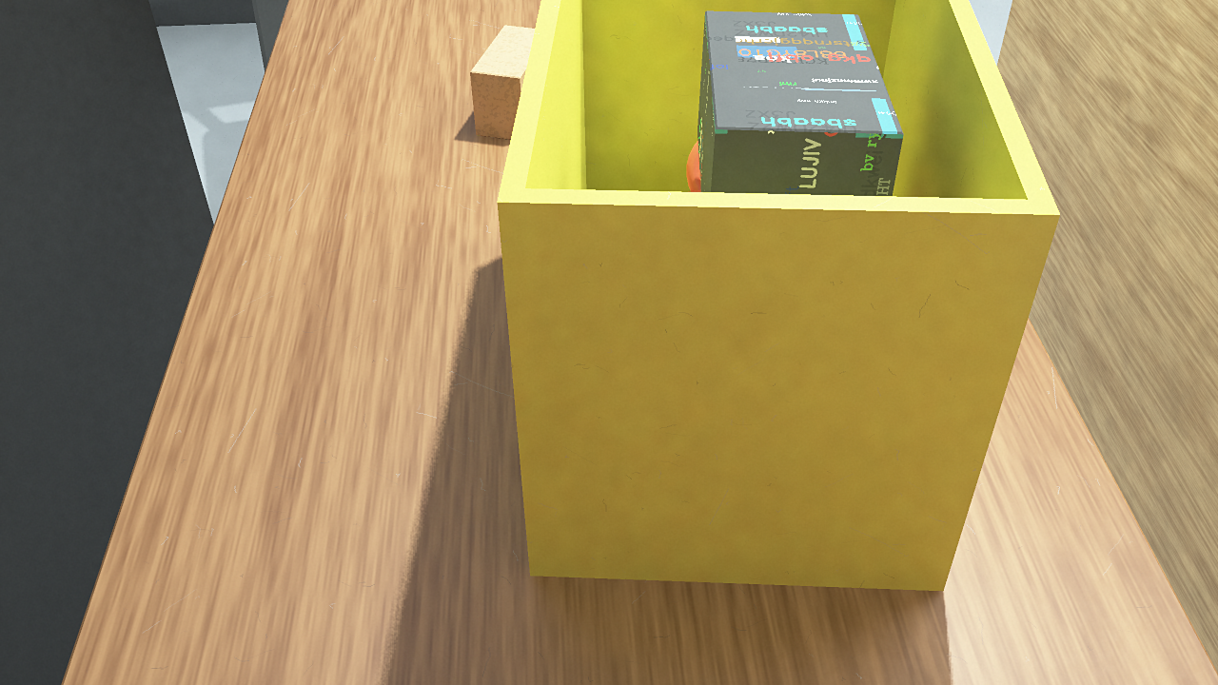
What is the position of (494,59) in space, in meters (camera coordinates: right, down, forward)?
(-0.085, -0.210, 0.840)

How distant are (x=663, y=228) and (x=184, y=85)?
7.606ft

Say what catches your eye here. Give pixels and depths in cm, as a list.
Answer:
- box (500, 82): 82.6 cm

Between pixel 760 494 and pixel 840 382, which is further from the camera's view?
pixel 760 494

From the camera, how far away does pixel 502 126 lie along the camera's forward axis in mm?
851

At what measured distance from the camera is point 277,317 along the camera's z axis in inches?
27.72

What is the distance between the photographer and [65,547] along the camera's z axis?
1.017 meters

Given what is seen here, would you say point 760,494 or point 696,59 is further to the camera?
point 696,59

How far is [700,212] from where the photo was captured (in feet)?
1.339

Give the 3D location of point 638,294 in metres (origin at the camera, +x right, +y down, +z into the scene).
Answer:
(0.011, -0.018, 0.435)

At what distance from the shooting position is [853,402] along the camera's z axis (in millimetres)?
467

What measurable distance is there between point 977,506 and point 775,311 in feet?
0.716

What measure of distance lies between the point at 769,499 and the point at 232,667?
256 millimetres

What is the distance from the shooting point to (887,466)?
1.611 ft

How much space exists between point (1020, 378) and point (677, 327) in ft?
0.990

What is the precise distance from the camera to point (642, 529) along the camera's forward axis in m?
0.527

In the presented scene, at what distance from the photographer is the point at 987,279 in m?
0.421

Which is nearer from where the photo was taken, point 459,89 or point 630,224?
point 630,224
